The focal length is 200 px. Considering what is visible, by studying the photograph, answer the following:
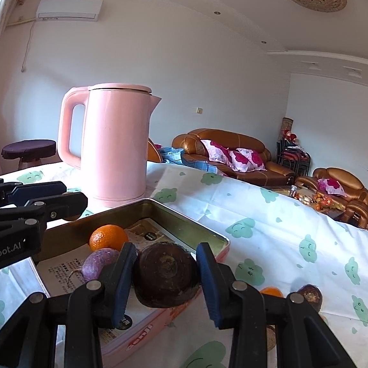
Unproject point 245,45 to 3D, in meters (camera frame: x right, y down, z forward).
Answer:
(1.205, -2.604, 2.903)

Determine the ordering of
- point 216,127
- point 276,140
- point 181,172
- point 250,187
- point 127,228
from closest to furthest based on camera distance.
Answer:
point 127,228 < point 250,187 < point 181,172 < point 216,127 < point 276,140

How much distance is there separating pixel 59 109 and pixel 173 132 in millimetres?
1611

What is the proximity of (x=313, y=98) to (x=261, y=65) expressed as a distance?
139.7 cm

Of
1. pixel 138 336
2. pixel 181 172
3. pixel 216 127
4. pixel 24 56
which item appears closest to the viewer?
pixel 138 336

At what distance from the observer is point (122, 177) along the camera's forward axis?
0.35 metres

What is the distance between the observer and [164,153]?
59.46 inches

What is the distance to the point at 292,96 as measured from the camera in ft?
12.71

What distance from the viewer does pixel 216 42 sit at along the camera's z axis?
2.62m

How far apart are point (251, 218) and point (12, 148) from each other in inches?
80.85

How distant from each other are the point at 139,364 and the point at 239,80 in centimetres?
377.6

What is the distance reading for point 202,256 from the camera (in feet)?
0.34

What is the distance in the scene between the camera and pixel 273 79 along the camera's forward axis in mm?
3553

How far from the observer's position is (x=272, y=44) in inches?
112.21

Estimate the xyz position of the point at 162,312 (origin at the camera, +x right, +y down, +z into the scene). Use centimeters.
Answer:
(-1.5, 10.0, 12.9)

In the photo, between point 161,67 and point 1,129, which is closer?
point 1,129

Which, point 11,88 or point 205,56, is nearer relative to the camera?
point 11,88

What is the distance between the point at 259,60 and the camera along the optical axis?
3192 mm

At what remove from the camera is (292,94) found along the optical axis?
3.86 metres

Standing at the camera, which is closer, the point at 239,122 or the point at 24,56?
the point at 24,56

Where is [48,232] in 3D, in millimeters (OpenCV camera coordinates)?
(-154, 54, 181)

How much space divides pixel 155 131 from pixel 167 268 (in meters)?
2.70

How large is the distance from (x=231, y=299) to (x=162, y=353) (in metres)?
0.11
